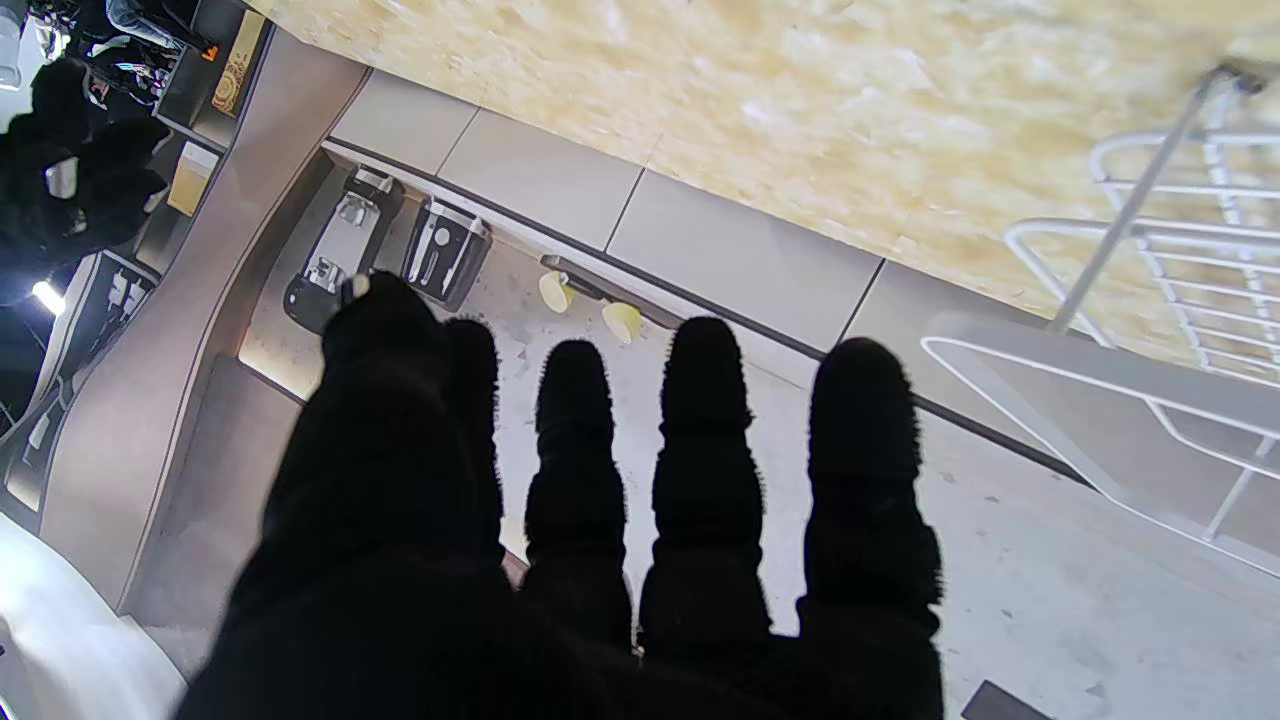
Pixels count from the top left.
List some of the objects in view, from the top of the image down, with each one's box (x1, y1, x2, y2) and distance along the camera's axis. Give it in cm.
1. white wire dish rack: [922, 65, 1280, 575], 20.3 cm
2. cardboard box: [167, 142, 218, 216], 87.1 cm
3. black silver coffee machine: [283, 167, 404, 334], 65.8 cm

